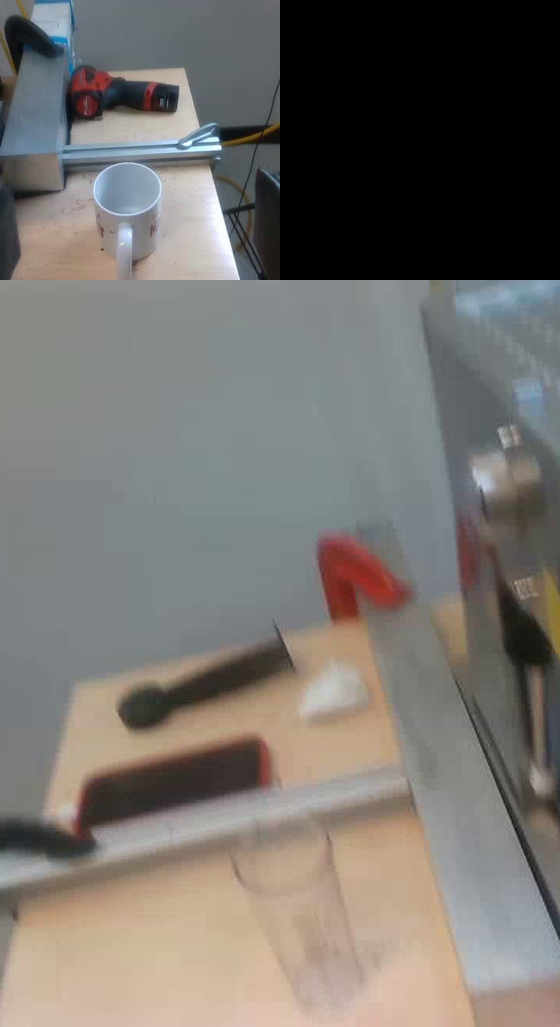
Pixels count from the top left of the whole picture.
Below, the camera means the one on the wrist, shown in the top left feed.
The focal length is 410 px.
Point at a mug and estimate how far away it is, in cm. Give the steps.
Position in the image: (144, 223)
Edge pixels: (95, 221), (160, 221)
Size in the image = 160 − 95 = 65 px
Real size ≈ 7.6 cm
Distance from the camera = focal length × real size ÷ size in the image = 410 × 7.6 ÷ 65 = 47.9 cm
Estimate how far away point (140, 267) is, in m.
0.498
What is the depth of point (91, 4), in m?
1.219
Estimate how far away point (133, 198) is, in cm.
52.6
